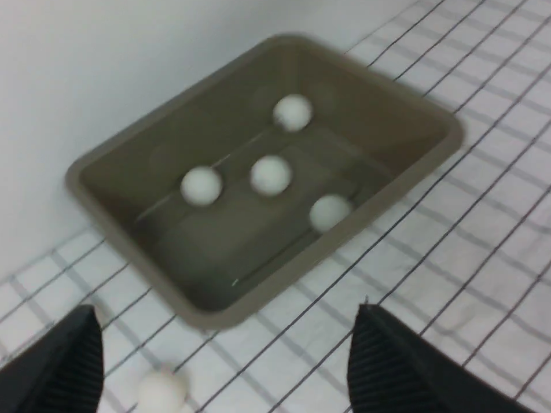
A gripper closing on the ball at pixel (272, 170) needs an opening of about 0.037m.
